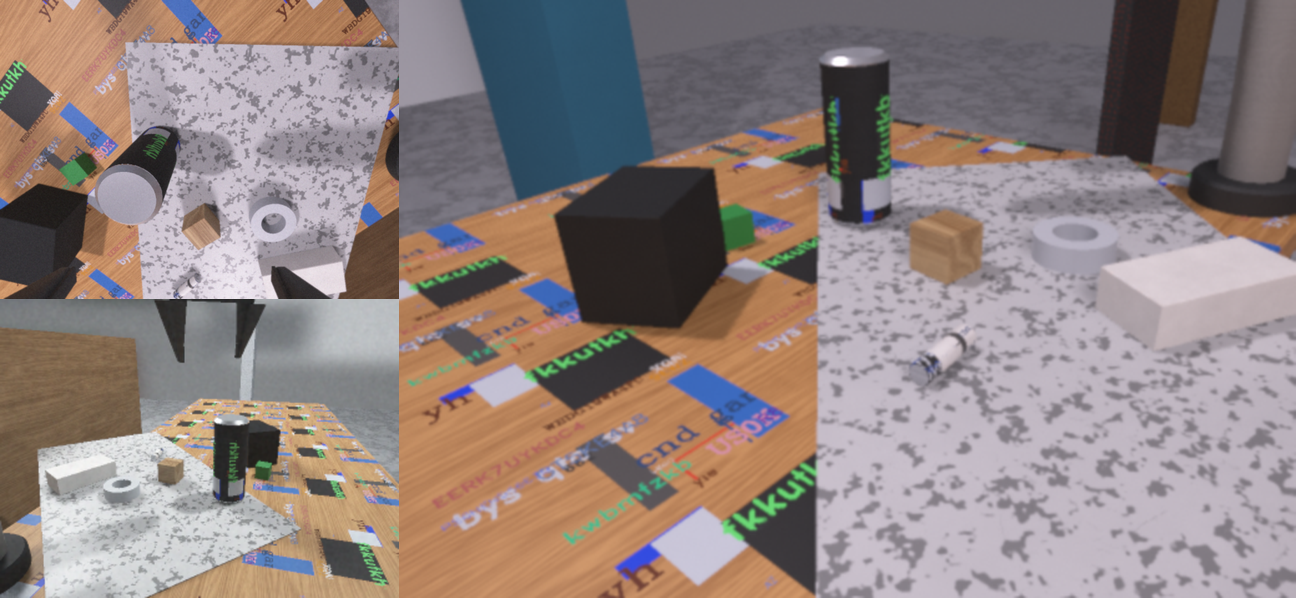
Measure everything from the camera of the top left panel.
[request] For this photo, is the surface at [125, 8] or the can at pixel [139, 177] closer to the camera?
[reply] The can at pixel [139, 177]
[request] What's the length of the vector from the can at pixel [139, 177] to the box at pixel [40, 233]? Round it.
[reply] Approx. 7 inches
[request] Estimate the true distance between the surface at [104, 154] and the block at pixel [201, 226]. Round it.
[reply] Approx. 6 inches
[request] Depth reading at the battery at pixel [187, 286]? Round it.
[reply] Approx. 15 inches
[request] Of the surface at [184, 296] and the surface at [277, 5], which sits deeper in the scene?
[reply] The surface at [184, 296]
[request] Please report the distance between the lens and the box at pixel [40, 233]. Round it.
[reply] Approx. 11 inches
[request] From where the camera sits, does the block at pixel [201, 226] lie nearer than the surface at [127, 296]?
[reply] Yep
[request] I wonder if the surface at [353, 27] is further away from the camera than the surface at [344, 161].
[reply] Nope
